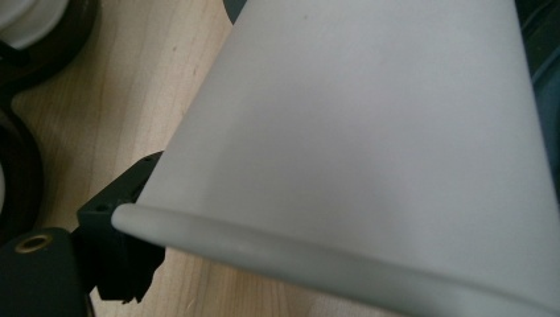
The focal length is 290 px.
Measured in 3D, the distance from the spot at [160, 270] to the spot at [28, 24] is 12.9 centimetres.
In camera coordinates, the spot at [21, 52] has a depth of 13.4 centimetres.
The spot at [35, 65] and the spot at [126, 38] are 4.4 centimetres apart.
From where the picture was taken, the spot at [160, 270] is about 14.4 centimetres away.
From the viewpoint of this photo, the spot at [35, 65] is 13.8 centimetres away.
